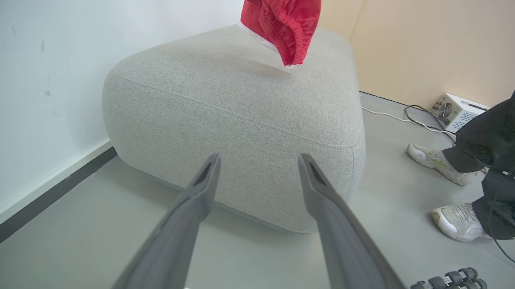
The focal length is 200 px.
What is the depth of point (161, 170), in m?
0.409
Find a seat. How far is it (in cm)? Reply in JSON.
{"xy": [242, 104], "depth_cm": 33.2}
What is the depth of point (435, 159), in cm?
80.3
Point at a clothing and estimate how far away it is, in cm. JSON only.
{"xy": [284, 24], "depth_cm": 32.0}
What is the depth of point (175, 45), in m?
0.431
